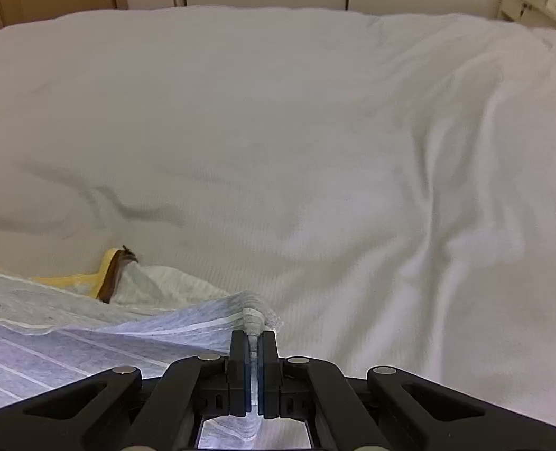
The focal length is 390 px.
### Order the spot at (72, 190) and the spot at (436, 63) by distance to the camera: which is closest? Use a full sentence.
Of the two, the spot at (72, 190) and the spot at (436, 63), the one nearest the camera is the spot at (72, 190).

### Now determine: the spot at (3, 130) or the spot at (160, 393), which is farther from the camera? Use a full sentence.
Of the spot at (3, 130) and the spot at (160, 393), the more remote from the camera is the spot at (3, 130).

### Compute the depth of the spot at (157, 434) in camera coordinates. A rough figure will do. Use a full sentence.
Looking through the camera, the spot at (157, 434) is about 2 inches away.

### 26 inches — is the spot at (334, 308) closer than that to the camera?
yes

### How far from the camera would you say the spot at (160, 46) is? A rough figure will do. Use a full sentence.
The distance between the lens and the spot at (160, 46) is 27 inches.

